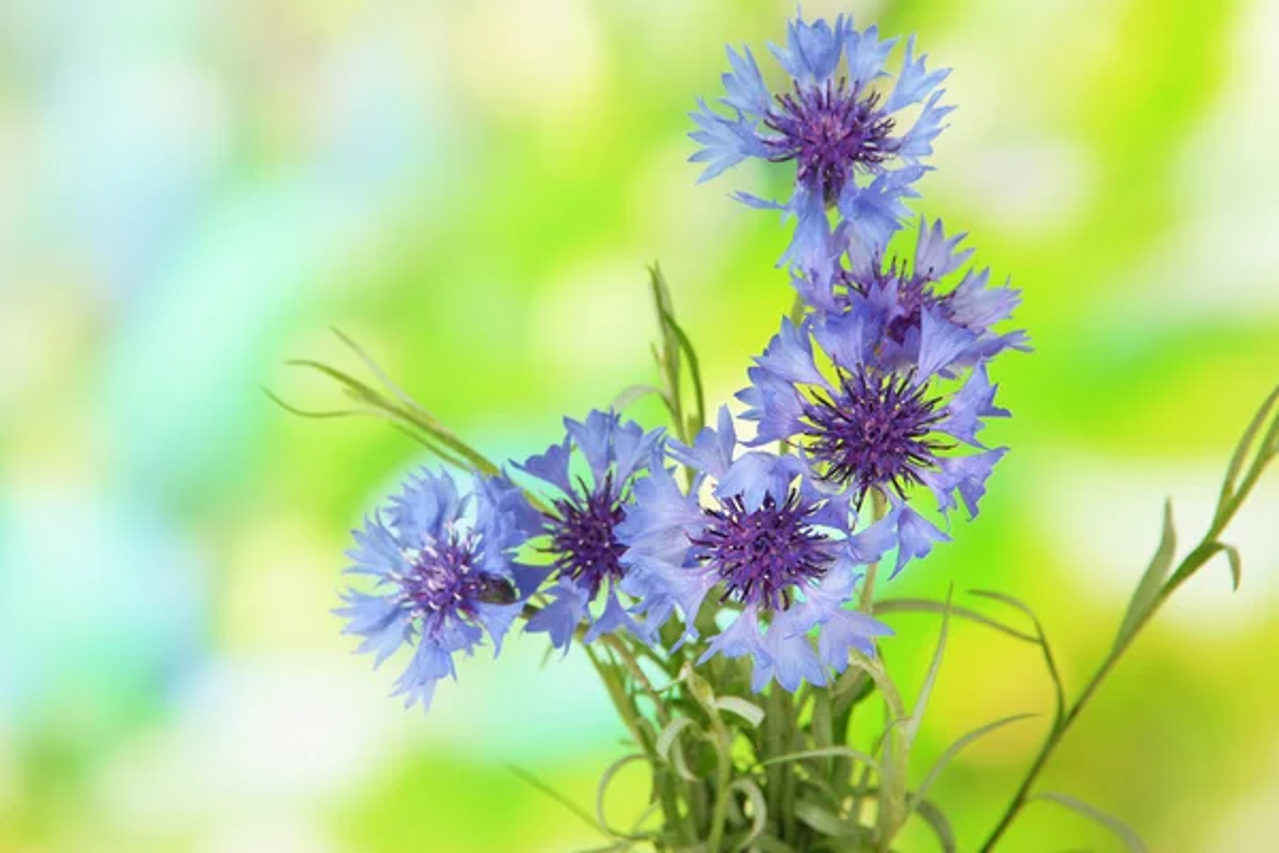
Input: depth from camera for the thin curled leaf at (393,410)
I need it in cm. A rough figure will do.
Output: 35
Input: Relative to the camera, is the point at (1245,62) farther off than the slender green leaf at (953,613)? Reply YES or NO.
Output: YES.
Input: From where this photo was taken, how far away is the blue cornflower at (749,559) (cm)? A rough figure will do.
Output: 31
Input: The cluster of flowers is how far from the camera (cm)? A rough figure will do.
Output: 31
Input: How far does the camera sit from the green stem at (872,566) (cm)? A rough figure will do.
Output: 32
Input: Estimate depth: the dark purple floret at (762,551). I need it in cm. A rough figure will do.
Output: 31
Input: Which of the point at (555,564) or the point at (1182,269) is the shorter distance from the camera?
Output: point at (555,564)
